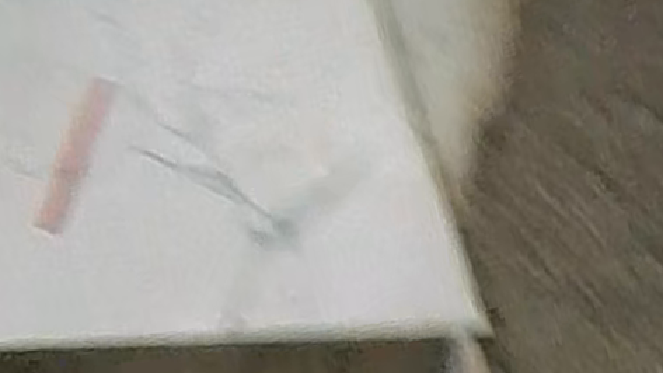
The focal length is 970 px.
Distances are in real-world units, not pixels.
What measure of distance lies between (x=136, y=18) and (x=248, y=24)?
96 millimetres

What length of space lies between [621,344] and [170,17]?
543mm

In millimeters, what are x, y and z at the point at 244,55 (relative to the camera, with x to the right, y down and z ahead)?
(-69, -104, 774)

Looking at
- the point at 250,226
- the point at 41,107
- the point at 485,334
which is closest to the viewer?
the point at 485,334

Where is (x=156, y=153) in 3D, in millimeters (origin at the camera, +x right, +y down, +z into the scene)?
(-122, -23, 677)

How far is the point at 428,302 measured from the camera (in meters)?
0.558

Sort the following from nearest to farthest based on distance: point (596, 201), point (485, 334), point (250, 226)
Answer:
point (596, 201) < point (485, 334) < point (250, 226)

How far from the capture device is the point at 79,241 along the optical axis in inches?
23.57

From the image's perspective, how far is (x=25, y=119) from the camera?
0.702 meters

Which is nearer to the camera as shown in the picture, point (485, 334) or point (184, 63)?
point (485, 334)

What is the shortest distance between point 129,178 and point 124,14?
0.767 ft

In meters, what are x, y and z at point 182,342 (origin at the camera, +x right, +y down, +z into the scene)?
(-0.083, 0.087, 0.535)

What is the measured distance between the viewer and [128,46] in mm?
792

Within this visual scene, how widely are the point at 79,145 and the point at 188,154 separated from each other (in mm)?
79

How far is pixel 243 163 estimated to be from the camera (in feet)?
2.198

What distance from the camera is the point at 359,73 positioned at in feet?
2.427

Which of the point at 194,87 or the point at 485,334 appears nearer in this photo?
the point at 485,334

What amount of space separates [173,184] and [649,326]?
361 mm

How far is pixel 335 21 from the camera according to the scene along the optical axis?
2.643 ft

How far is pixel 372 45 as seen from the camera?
76.3 cm

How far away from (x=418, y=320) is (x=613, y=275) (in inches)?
6.37

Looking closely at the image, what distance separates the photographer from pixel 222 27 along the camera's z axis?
2.687ft

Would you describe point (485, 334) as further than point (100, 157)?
No
